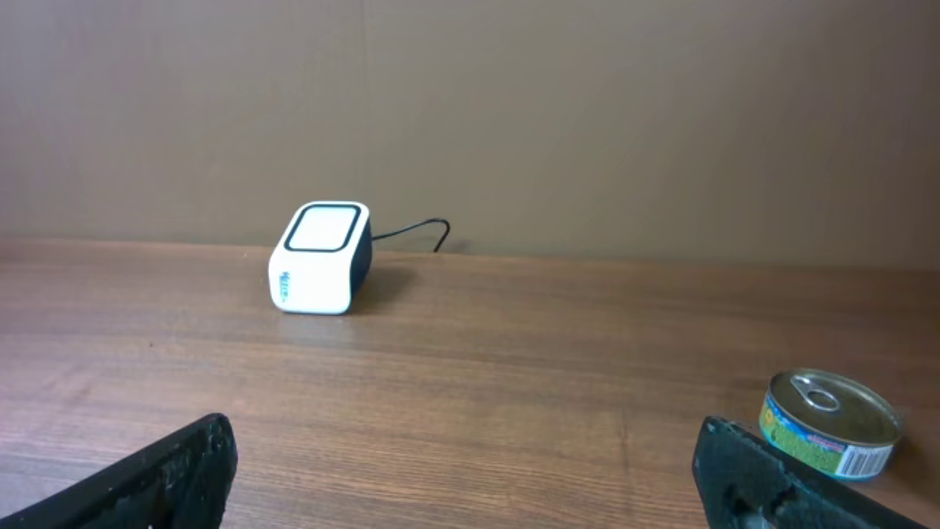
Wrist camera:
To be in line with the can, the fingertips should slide 23.5 cm to the right.
